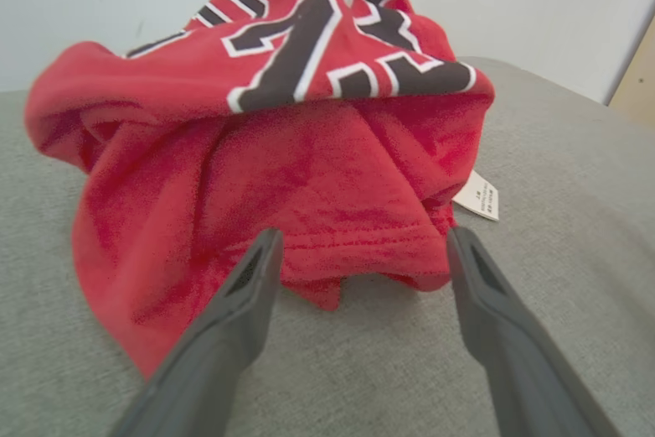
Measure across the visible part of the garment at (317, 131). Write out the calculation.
Real size ≈ 15.6 cm
Endpoints: (76, 215), (481, 74)
Size in the image = sqrt((481 - 76)^2 + (215 - 74)^2) = 429 px
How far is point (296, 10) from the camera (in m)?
0.137
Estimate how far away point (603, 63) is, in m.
1.074
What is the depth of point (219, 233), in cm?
13.9
